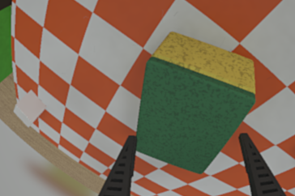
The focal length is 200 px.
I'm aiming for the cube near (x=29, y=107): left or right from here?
The lateral correction needed for the cube near (x=29, y=107) is to the left.
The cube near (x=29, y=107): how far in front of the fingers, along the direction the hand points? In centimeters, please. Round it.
Moving straight along its axis, the tool tip reaches the level of the cube near (x=29, y=107) after 7 centimeters.
